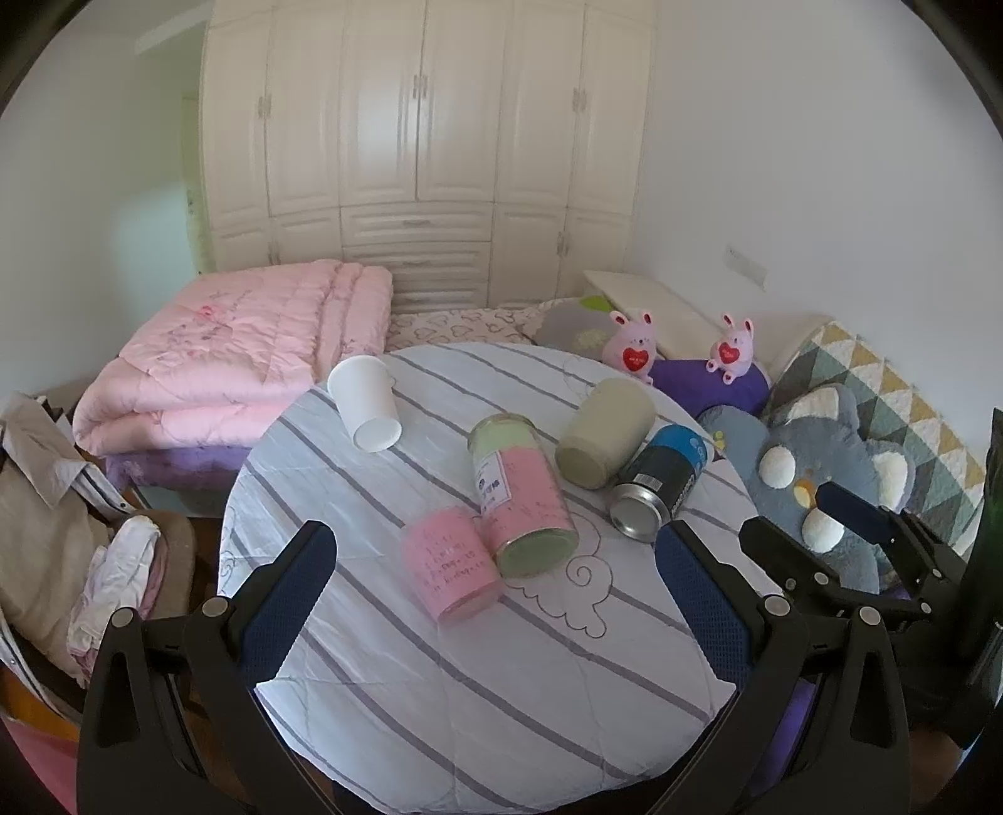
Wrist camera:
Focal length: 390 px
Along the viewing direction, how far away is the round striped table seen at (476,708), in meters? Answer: Roughly 0.200 meters
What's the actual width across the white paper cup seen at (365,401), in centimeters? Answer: Roughly 6.0 centimeters
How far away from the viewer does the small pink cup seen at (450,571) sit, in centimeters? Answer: Roughly 23.5 centimeters
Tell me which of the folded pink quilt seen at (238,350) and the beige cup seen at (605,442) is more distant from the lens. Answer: The folded pink quilt
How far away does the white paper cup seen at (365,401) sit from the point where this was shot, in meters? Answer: Roughly 0.368 meters
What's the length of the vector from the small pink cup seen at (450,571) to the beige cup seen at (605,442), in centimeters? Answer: Roughly 18.3 centimeters
